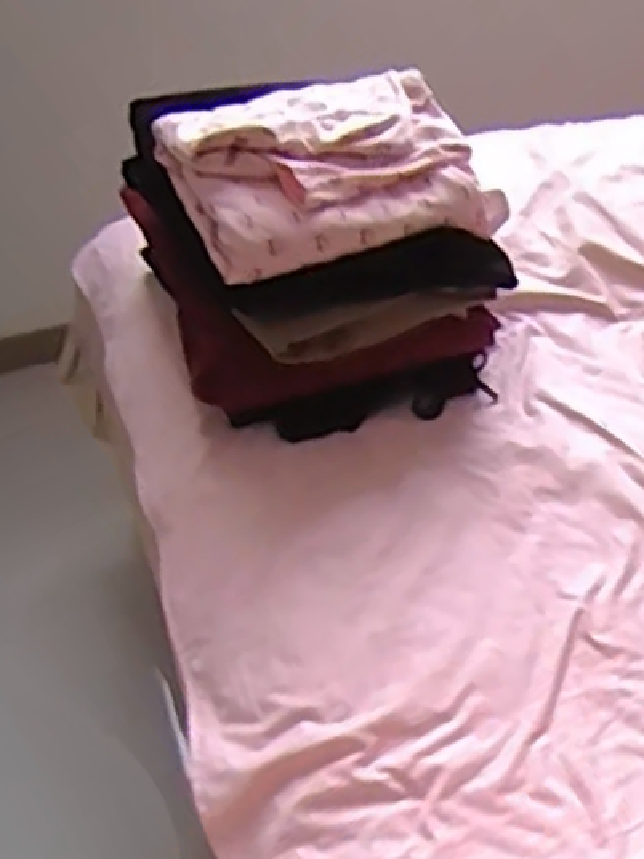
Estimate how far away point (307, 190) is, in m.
0.80
